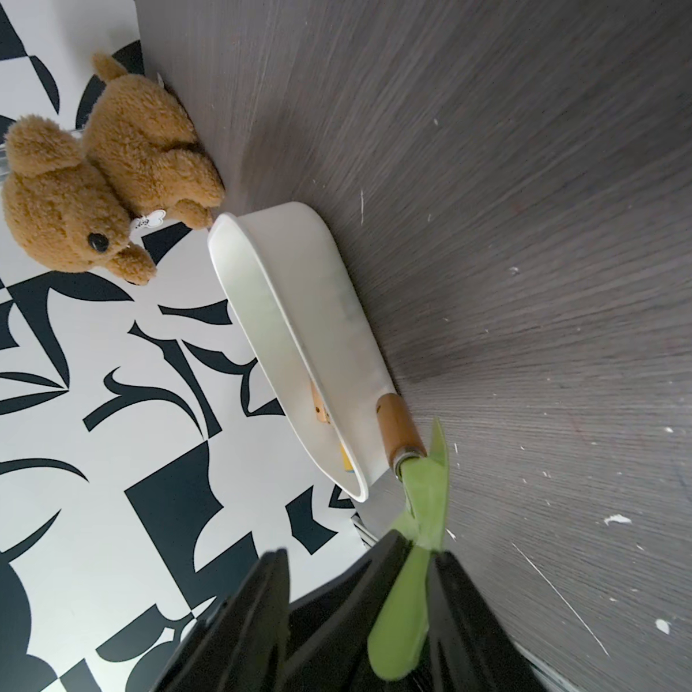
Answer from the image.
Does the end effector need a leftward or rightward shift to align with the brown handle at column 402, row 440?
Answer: right
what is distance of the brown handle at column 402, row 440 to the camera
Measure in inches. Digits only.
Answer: 9.1
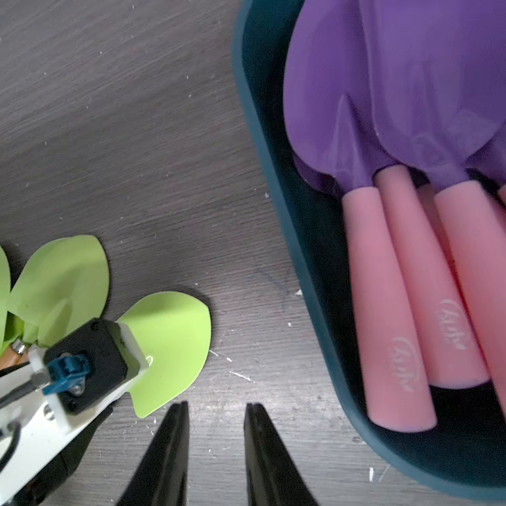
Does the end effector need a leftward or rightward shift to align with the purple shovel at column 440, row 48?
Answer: right
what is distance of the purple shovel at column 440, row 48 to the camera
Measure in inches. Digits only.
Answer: 5.2
